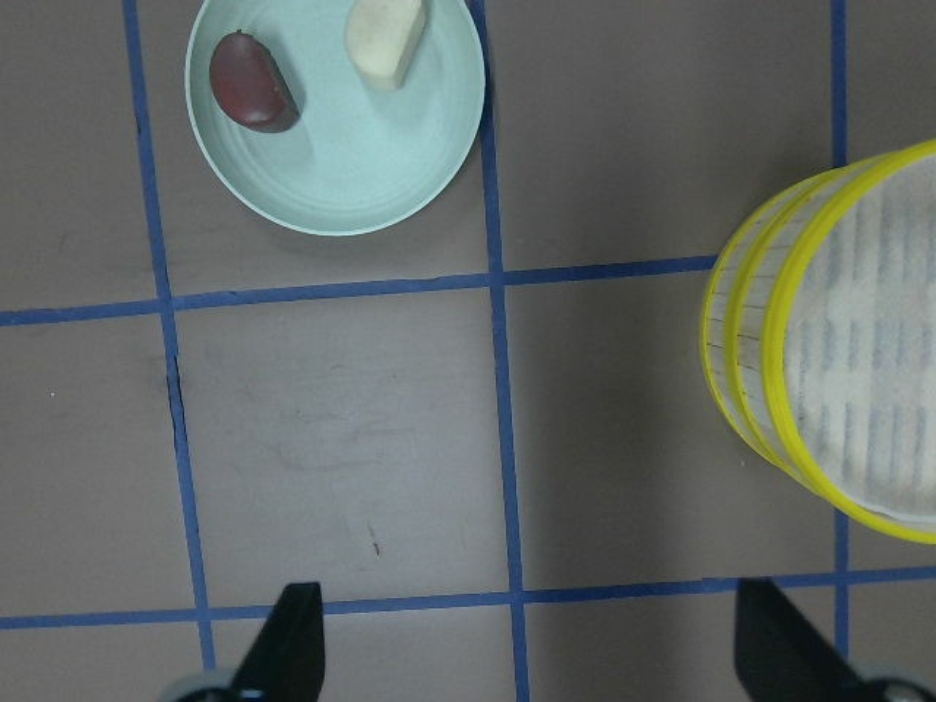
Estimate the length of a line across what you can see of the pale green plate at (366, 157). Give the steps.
Real size ≈ 19.4 cm
Edges: (190, 117), (478, 117)
Apparent size = 478 - 190 = 288 px
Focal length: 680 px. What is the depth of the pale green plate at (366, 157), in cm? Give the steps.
Distance from the camera = focal length * real size / apparent size = 680 * 19.4 / 288 = 45.8 cm
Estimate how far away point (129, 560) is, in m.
0.518
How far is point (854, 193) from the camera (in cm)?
35.0
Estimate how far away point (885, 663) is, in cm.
50.7
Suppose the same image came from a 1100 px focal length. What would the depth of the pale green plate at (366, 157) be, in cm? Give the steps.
Distance from the camera = focal length * real size / apparent size = 1100 * 19.4 / 288 = 74.1 cm
